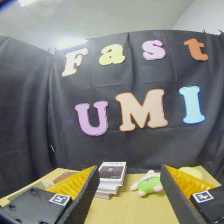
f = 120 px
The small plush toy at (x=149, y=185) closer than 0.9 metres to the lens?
yes
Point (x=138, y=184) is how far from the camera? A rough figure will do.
That's 0.51 metres.
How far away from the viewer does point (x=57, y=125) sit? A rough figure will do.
1.12 metres or so.
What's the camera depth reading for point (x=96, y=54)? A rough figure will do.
The camera is 1.10 metres from point (x=96, y=54).
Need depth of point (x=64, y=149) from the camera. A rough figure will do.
Roughly 1.10 metres.
